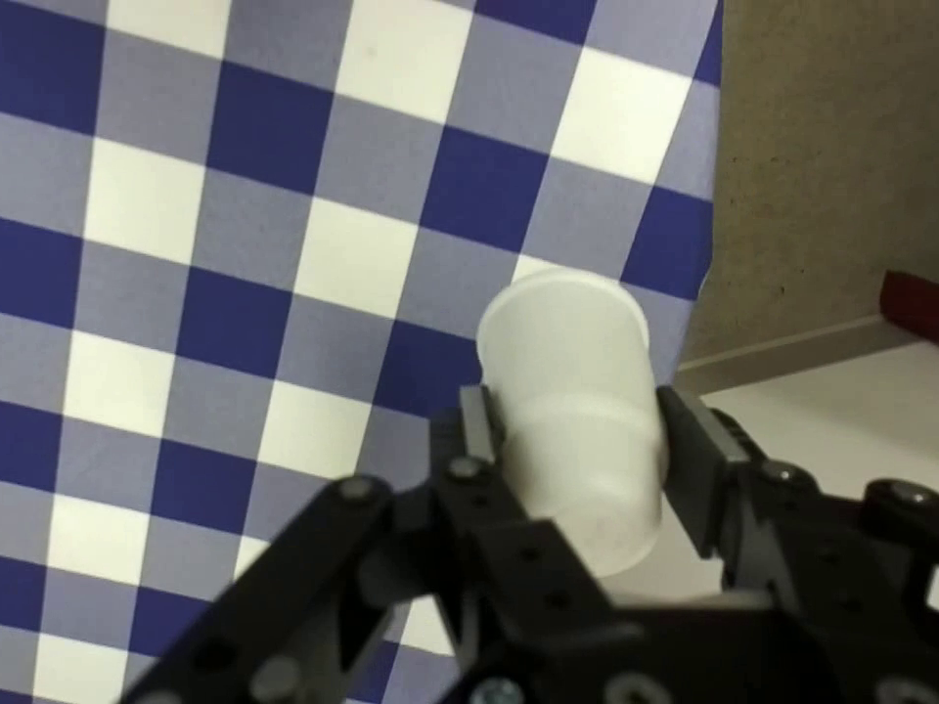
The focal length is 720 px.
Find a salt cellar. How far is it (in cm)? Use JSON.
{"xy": [577, 376], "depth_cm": 14.6}
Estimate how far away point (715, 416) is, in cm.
15.4
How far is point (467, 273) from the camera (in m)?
0.294
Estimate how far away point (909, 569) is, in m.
0.114
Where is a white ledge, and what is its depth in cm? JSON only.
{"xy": [851, 420], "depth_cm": 87.5}
